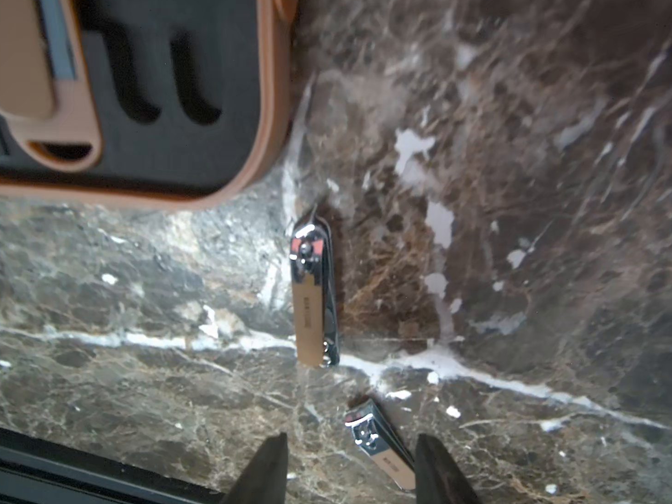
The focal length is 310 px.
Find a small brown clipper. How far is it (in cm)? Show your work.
Pixel: (383, 446)
Edge pixels: (369, 455), (399, 436)
Size in the image = √((399 − 369)² + (455 − 436)²) = 36 px
Actual size ≈ 1.6 cm
Distance = focal length × actual size ÷ size in the image = 310 × 1.6 ÷ 36 = 13.8 cm
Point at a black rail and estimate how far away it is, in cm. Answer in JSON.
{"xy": [56, 461], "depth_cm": 15.6}
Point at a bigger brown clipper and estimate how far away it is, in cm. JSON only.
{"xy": [313, 299], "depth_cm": 10.6}
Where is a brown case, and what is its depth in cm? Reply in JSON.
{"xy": [265, 112], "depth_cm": 7.4}
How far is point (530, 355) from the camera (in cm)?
11.9
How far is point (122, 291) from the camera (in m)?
0.117
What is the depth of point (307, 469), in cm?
15.0
